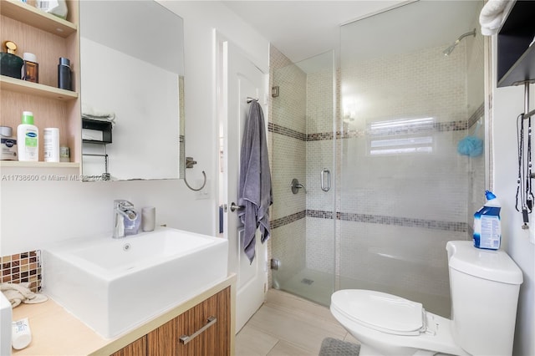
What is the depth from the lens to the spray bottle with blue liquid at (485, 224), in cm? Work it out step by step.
Edge pixels: (488, 190), (486, 249)
Actual span across the view: about 28.4 cm
Span in the image = sqrt((488 - 486)^2 + (249 - 190)^2) = 59 px
Focal length: about 250 px
Depth = focal length * actual span / span in the image = 250 * 28.4 / 59 = 120.3 cm
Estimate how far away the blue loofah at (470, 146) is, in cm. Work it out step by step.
Edge pixels: (457, 146), (483, 146)
Actual span across the view: about 18.7 cm
Span in the image = 483 - 457 = 26 px
Depth = focal length * actual span / span in the image = 250 * 18.7 / 26 = 179.8 cm
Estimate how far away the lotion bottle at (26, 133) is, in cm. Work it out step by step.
Edge pixels: (28, 111), (28, 161)
Actual span across the view: about 17.2 cm
Span in the image = 161 - 111 = 50 px
Depth = focal length * actual span / span in the image = 250 * 17.2 / 50 = 86.0 cm
